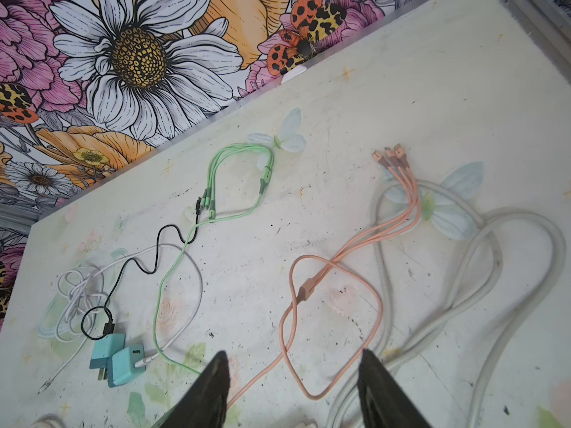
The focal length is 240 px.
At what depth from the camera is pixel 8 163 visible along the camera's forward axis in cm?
57.1

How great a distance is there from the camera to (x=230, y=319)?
1.065 ft

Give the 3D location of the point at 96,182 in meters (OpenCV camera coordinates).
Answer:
(-0.501, -0.078, 0.658)

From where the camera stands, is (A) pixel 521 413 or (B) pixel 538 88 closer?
(A) pixel 521 413

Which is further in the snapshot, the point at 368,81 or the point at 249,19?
the point at 249,19

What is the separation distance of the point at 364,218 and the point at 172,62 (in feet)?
1.339

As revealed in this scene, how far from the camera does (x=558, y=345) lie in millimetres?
184

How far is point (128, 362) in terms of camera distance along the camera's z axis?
0.343 metres

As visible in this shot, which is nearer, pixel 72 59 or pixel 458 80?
pixel 458 80

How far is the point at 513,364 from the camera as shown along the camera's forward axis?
0.629ft

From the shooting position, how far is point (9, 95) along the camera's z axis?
17.56 inches

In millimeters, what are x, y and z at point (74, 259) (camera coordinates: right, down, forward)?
(-470, 96, 547)

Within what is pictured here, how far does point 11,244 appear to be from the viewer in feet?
2.282

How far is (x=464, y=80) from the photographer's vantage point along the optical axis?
0.297 meters

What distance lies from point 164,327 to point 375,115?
0.429 meters

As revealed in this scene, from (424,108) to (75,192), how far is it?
33.31 inches

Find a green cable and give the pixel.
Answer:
[239,174]

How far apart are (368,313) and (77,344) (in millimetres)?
528
